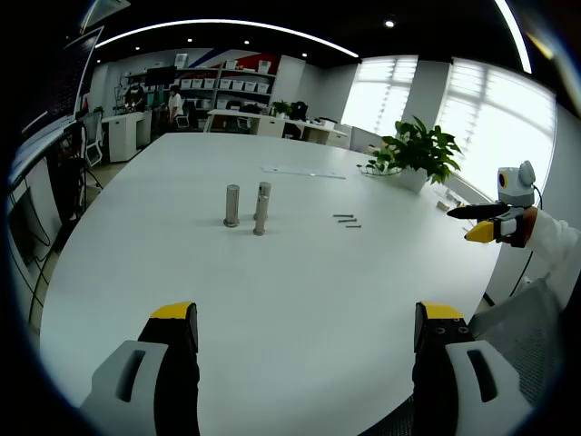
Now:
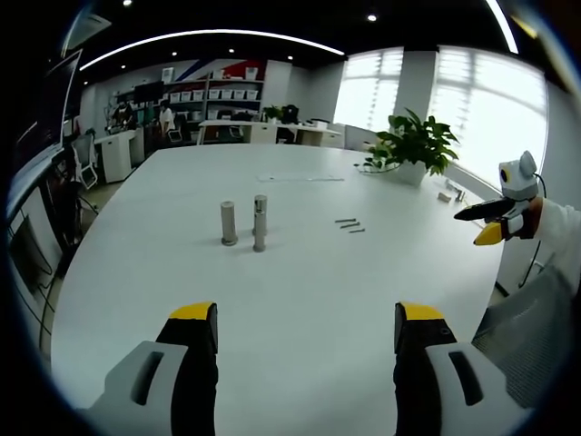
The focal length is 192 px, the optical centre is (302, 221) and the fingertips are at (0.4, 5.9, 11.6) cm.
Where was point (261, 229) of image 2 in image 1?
[263, 214]
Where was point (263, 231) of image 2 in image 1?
[264, 217]
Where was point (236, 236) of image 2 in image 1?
[238, 219]
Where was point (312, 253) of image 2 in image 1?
[310, 243]
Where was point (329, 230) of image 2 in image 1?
[328, 224]
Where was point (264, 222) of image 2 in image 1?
[266, 208]
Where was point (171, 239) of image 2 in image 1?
[174, 221]
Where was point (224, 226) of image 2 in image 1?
[228, 208]
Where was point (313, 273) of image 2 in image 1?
[310, 261]
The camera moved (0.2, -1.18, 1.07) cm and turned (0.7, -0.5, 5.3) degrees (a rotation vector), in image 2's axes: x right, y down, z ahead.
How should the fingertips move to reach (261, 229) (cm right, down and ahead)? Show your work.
Match in image 1: (263, 214)
Lens distortion: small
Corrected for the turn = (263, 214) rotated by (-0.7, 0.5, -5.3) degrees = (264, 220)
Disparity in y = 220 − 229 = -9 px, too small to triangulate
Depth ≈ 27.7 cm
Right of the camera = (x − centre x) × depth ÷ focal length = (261 − 302) × 27.7 ÷ 192 = -5.9 cm
Down from the camera = (y − centre y) × depth ÷ focal length = (229 − 221) × 27.7 ÷ 192 = 1.2 cm
From the fingertips = (right, down, depth) − fingertips = (-5.9, 1.2, 27.7) − (0.4, 5.9, 11.6) = (-6.3, -4.7, 16.1) cm
If I closed now, would that point be between the fingertips? no
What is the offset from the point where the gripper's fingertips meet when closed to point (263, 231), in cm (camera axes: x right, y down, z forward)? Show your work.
Match in image 1: (264, 217)
Lens distortion: small
Corrected for the turn = (264, 217) rotated by (-0.7, 0.5, -5.3) degrees = (266, 223)
Disparity in y = 223 − 231 = -8 px, too small to triangulate
Depth ≈ 27.9 cm
Right of the camera ≈ -5.7 cm
Down from the camera ≈ 1.6 cm
From the fingertips = (right, down, depth) − fingertips = (-5.7, 1.6, 27.9) − (0.4, 5.9, 11.6) = (-6.1, -4.3, 16.3) cm
If I closed now, would that point be between the fingertips? no
